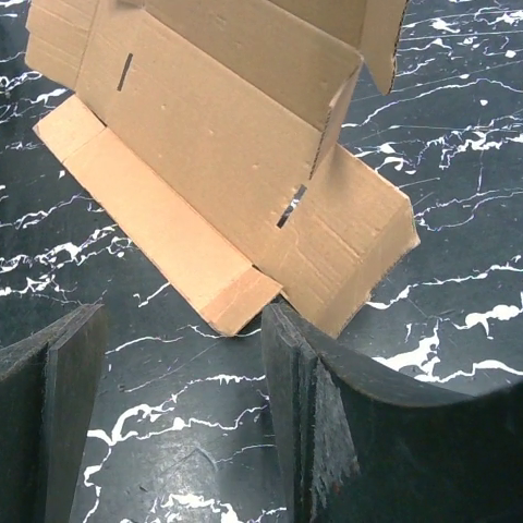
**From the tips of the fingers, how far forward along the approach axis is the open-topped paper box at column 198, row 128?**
16.9 centimetres

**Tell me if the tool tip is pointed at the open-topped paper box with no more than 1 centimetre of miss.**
no

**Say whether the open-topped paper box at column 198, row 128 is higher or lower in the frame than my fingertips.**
higher

